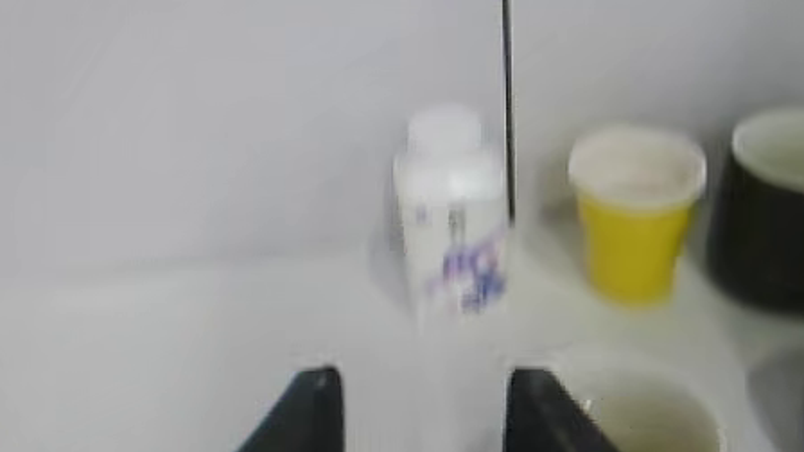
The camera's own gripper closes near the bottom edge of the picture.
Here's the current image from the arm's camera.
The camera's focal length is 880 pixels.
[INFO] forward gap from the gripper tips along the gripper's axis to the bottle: 33.4 cm
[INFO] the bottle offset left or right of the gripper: right 2.1 cm
